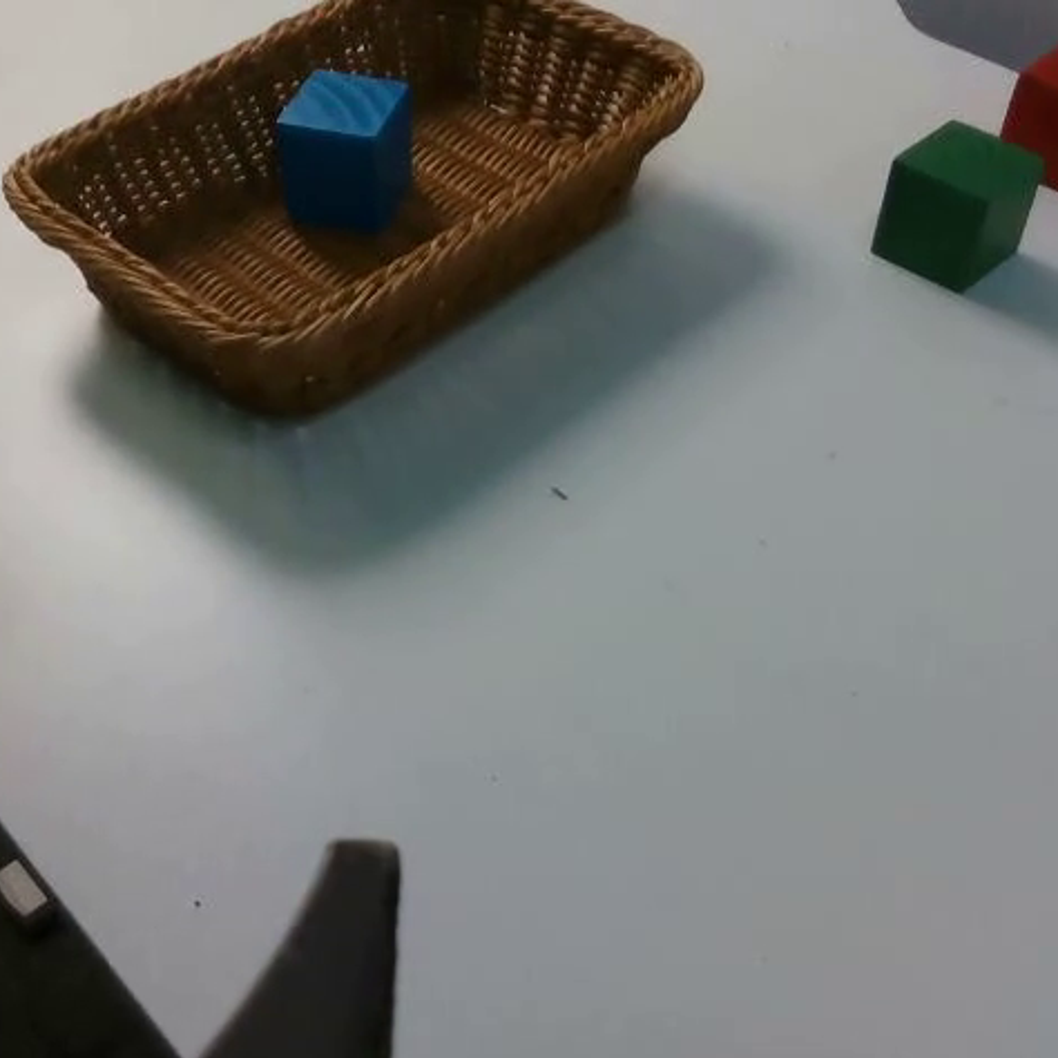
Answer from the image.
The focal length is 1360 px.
check: width of the cube < 1 inch? -> no
how far between the cube at (344, 150) and the basket at (242, 344)
Round it. -> Close to 6 inches.
